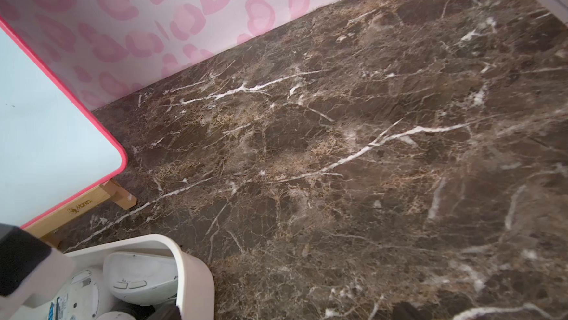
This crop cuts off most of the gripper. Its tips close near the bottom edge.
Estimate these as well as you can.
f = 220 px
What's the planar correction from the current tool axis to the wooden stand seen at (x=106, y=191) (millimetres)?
232 left and 39 down

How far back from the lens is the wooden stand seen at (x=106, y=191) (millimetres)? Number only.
284

